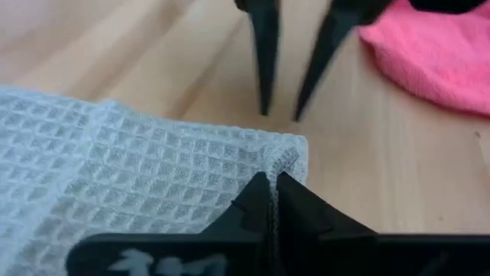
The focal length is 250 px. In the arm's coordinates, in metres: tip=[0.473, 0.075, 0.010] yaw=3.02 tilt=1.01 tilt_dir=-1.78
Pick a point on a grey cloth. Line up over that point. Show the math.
Grey cloth: at (111, 169)
Spot straight below the gripper: (262, 196)
Error right in the picture ≈ -0.071 m
Error up in the picture ≈ 0.005 m
Picture right, in the arm's axes = (cos(yaw), sin(yaw)) = (cos(3.02), sin(3.02)) = (-0.993, 0.121)
Picture up, in the arm's axes = (-sin(yaw), cos(yaw)) = (-0.121, -0.993)
Move = error right × picture right + error up × picture up = -0.071 × (-0.993, 0.121) + 0.005 × (-0.121, -0.993) = (0.070, -0.014) m
Goal = tip + move = (0.473, 0.075) + (0.070, -0.014) = (0.543, 0.061) m
Distance to move = √(0.070² + (-0.014)²) = 0.071 m
Lined up before the move (within 0.02 m)? 0.071 ≥ 0.02, so no
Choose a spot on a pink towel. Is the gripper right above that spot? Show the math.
Pink towel: at (431, 46)
Spot straight below the gripper: (262, 196)
Error right in the picture ≈ 0.155 m
Error up in the picture ≈ 0.147 m
Picture right, in the arm's axes = (cos(yaw), sin(yaw)) = (cos(3.02), sin(3.02)) = (-0.993, 0.121)
Picture up, in the arm's axes = (-sin(yaw), cos(yaw)) = (-0.121, -0.993)
Move = error right × picture right + error up × picture up = 0.155 × (-0.993, 0.121) + 0.147 × (-0.121, -0.993) = (-0.172, -0.127) m
Goal = tip + move = (0.473, 0.075) + (-0.172, -0.127) = (0.301, -0.052) m
Distance to move = √((-0.172)² + (-0.127)²) = 0.214 m
Lined up (within 0.02 m)? 0.214 ≥ 0.02, so no
